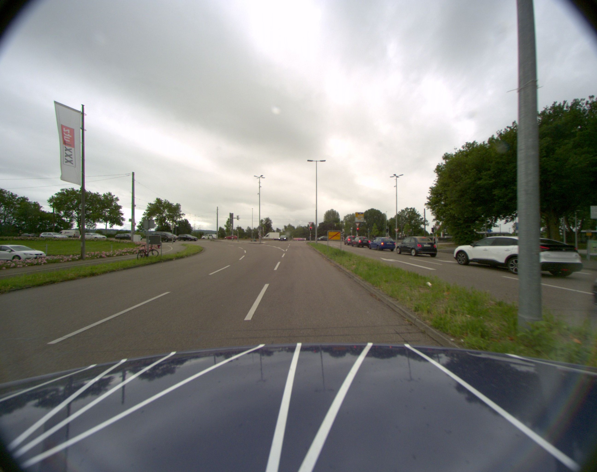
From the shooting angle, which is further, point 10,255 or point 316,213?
point 316,213

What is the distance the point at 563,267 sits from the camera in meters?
7.06

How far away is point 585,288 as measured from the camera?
649 centimetres

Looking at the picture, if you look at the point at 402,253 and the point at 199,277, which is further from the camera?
the point at 402,253

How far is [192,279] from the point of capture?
8.99m

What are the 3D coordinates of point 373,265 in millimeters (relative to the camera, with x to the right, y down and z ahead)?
(3271, 1215, 9264)

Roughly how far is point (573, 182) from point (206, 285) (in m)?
21.1

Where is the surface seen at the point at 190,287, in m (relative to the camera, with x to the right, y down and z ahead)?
(-3.84, 1.74, 7.34)

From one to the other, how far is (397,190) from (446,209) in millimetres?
9892

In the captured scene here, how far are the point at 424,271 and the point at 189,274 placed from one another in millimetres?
10573

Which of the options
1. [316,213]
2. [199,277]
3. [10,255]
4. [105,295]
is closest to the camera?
[105,295]

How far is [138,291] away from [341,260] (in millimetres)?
8939

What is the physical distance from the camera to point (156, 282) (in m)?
8.40

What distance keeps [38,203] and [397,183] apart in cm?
11559

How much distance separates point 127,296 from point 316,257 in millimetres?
11519

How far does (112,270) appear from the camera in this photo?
11031 millimetres

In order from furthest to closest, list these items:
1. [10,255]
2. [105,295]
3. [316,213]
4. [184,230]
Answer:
[184,230] > [316,213] > [10,255] > [105,295]

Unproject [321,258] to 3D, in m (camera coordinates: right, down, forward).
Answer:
(1.61, 1.50, 15.44)

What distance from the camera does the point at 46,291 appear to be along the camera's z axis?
7.42 metres

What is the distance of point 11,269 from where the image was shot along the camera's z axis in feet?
35.1

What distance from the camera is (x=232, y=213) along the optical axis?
4710 centimetres

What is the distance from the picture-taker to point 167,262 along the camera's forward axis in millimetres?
15094
